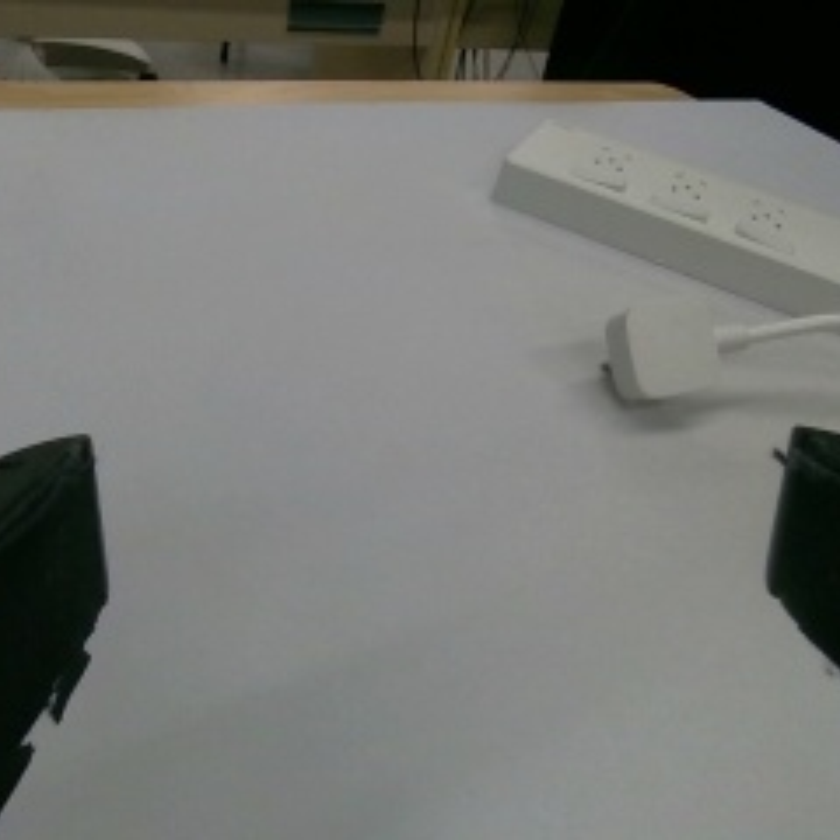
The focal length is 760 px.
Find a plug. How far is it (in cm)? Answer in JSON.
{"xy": [663, 365], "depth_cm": 28.0}
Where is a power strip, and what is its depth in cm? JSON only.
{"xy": [782, 253], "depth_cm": 37.1}
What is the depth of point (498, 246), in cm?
37.6
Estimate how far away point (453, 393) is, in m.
0.282
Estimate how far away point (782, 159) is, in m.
0.561
